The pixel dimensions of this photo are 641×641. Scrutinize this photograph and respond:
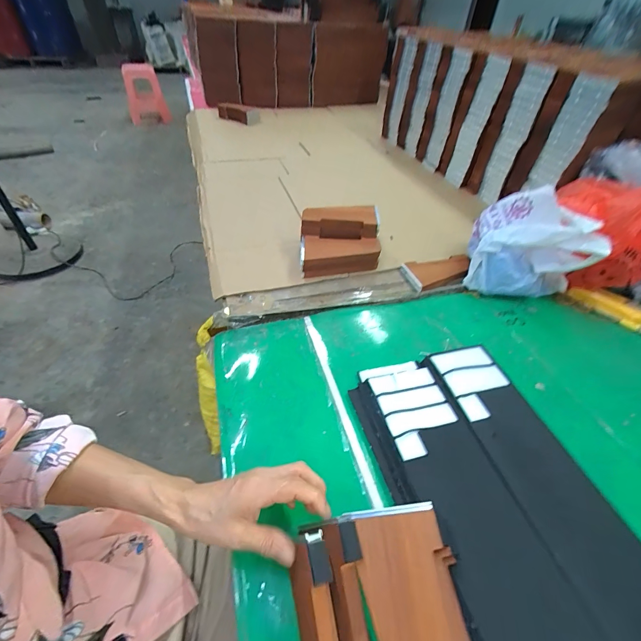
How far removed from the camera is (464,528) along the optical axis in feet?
1.034

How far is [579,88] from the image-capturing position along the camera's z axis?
2.068 feet

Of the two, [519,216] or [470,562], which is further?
[519,216]

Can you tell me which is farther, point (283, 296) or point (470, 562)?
point (283, 296)

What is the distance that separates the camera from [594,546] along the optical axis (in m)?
0.316

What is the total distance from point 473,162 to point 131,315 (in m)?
1.478

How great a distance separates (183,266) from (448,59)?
1453 millimetres

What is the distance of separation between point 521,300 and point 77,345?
1625 millimetres

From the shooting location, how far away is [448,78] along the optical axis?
3.011 ft

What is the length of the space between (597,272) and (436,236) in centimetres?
48.6

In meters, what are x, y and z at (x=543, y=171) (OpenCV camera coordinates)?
(0.509, -0.340, 0.742)

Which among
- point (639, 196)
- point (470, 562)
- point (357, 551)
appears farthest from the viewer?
point (639, 196)

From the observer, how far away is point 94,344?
4.598 ft

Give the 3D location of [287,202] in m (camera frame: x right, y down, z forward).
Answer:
(-0.083, -0.299, 0.822)

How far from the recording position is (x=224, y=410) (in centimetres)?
42.4

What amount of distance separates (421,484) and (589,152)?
2.514ft

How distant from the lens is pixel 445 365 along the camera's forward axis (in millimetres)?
468

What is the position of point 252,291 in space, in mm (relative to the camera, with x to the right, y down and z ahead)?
(-123, -52, 590)

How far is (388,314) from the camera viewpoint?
0.571 metres

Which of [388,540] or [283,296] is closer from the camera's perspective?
[388,540]

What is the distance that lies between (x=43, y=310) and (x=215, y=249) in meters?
1.355

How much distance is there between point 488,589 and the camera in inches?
11.20

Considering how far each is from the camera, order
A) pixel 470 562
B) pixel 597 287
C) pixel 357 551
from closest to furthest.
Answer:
1. pixel 357 551
2. pixel 470 562
3. pixel 597 287
